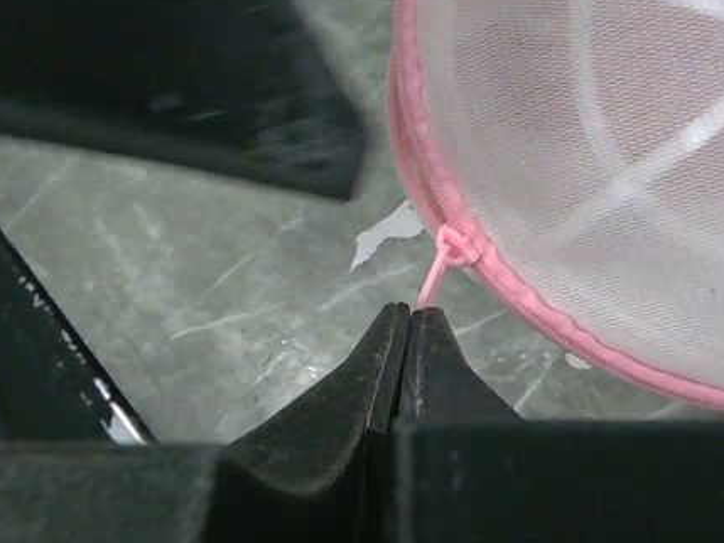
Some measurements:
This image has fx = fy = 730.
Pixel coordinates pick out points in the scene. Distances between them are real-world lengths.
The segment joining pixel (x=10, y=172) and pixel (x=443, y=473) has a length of 14.5 in.
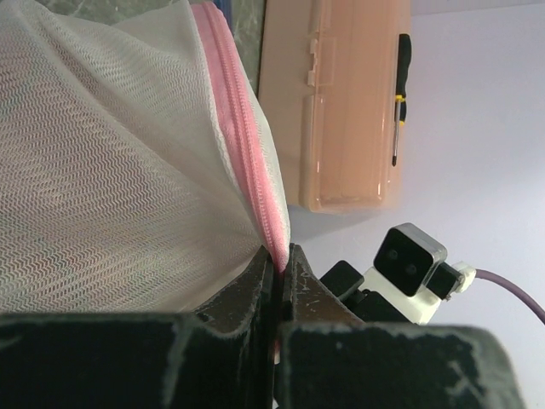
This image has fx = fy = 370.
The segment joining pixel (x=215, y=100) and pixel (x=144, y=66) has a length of 1.6 in.
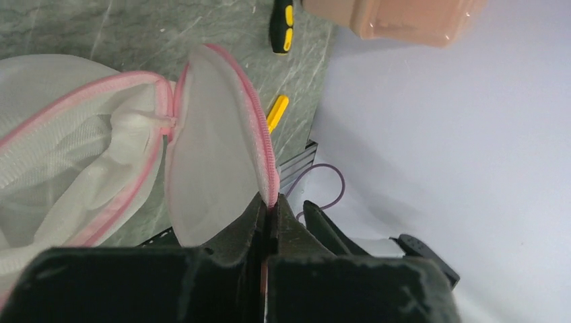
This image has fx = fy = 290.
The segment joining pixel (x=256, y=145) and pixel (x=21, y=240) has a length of 8.5 in.
